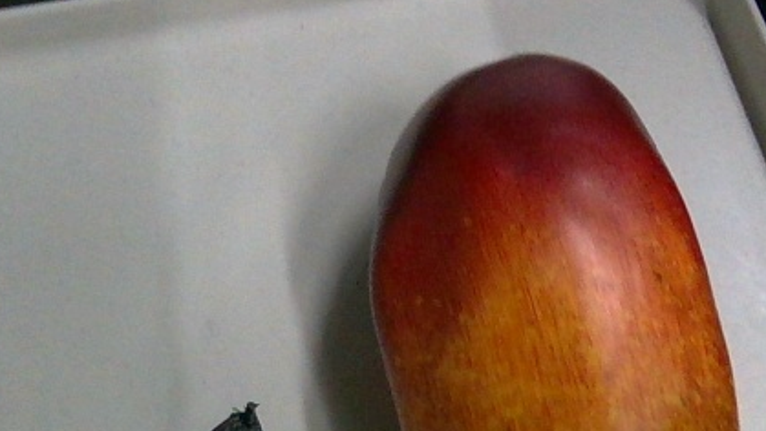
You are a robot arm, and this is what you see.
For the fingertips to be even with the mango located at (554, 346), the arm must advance 12 millimetres.
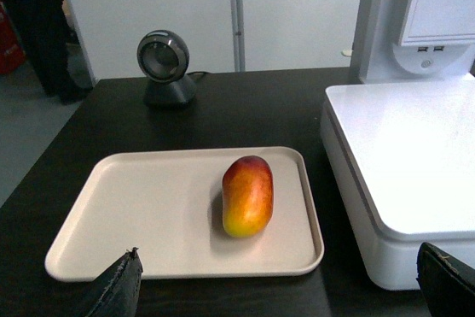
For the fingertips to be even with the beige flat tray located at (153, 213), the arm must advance 277 millimetres.
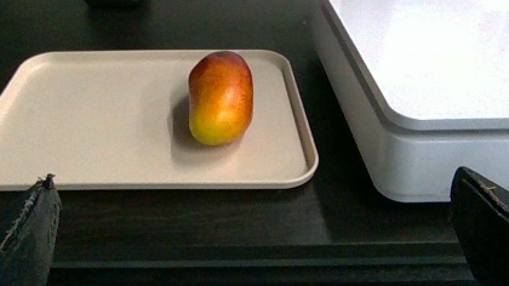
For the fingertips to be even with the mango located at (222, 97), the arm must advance 278 millimetres.
